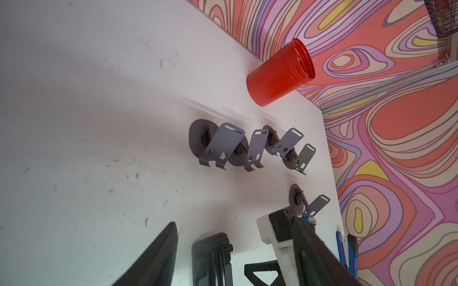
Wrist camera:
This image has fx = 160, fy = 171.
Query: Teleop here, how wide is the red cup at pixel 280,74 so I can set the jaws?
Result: 10.1 cm
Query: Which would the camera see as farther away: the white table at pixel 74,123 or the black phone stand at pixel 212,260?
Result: the black phone stand
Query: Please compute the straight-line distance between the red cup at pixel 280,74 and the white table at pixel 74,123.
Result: 40.6 cm
